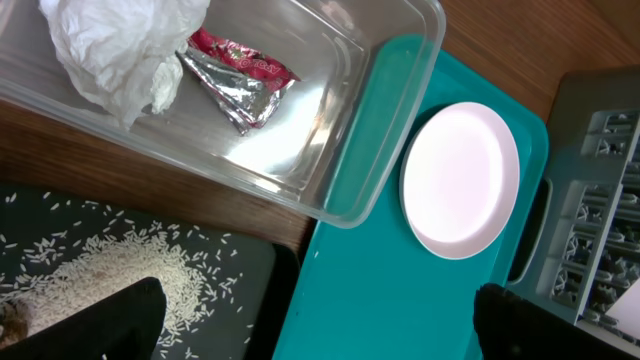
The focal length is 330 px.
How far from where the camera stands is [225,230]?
0.301 meters

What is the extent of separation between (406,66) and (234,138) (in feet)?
0.532

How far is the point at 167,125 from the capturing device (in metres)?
0.271

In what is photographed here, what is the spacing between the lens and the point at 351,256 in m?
0.356

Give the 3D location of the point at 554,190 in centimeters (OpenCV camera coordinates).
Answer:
(31.3, 1.3, 43.2)

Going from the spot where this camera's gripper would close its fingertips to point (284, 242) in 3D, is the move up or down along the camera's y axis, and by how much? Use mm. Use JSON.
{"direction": "down", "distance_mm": 28}

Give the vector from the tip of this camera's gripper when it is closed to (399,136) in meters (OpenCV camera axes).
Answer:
(0.060, -0.067, 0.149)

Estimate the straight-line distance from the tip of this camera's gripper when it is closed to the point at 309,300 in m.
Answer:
0.263

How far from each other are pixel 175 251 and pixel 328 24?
0.256m

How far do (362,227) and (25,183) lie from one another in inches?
11.66

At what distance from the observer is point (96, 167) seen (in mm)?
258

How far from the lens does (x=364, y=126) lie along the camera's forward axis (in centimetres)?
32.1

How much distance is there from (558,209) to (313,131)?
1.129 ft

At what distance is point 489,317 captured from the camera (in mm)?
88

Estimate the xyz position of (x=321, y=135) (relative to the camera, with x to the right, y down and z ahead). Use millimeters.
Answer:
(1, -46, 328)

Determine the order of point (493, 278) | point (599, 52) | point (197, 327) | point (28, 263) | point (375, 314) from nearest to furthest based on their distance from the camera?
1. point (28, 263)
2. point (197, 327)
3. point (375, 314)
4. point (493, 278)
5. point (599, 52)

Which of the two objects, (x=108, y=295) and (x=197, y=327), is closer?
(x=108, y=295)

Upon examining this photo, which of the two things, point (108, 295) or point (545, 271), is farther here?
point (545, 271)

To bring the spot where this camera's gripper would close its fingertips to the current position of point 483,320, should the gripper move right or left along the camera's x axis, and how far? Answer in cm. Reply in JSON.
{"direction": "right", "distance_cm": 4.7}

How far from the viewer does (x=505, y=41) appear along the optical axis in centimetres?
42.0

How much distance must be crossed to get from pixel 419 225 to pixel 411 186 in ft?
0.155

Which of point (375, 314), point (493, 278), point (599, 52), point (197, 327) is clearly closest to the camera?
point (197, 327)

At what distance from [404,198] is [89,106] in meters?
0.299

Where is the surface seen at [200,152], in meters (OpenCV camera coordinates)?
(-0.105, -0.025, 0.284)

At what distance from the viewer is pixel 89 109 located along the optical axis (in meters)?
0.248

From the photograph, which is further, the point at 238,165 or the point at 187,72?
the point at 238,165

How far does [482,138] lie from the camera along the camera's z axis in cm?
40.2
